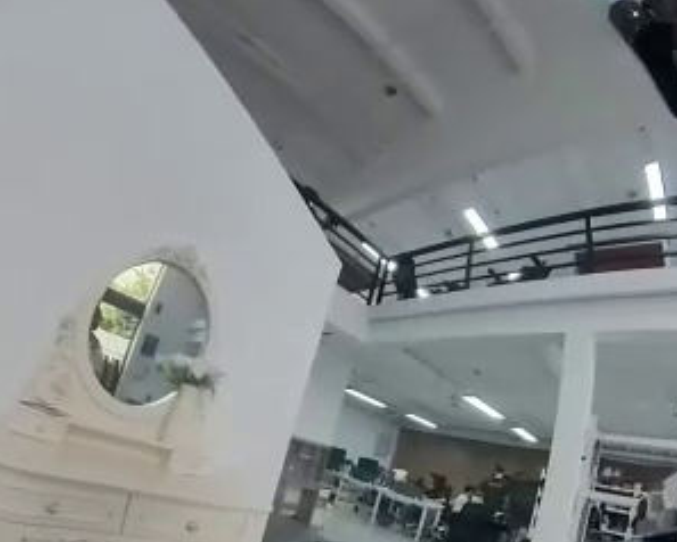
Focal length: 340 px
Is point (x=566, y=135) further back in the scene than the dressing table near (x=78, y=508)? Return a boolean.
True
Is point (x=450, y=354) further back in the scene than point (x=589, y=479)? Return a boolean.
True
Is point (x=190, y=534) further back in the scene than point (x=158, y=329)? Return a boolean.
False
